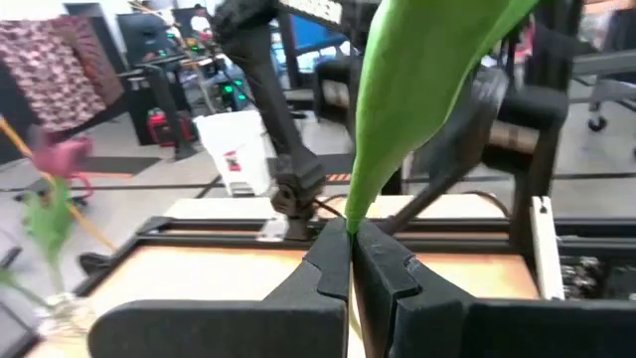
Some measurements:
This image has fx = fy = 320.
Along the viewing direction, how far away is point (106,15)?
Maybe 170.7 inches.

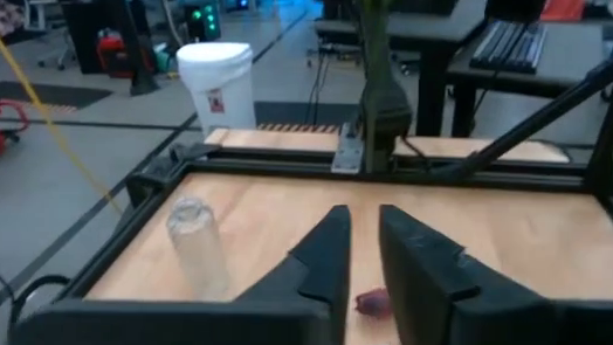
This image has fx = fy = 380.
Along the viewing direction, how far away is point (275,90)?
Maybe 128.2 inches.

